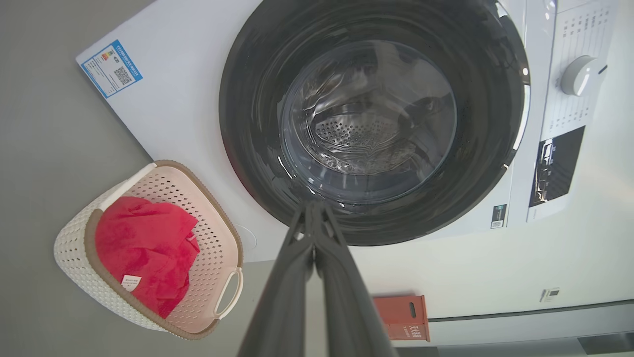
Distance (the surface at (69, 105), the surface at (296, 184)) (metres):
0.442
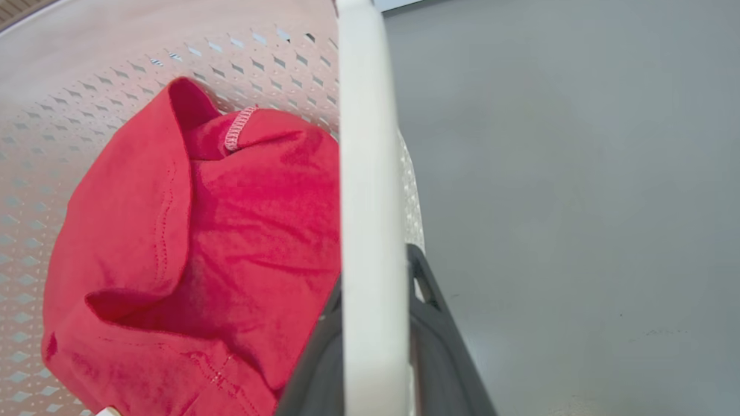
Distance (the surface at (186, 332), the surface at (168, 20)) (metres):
0.139
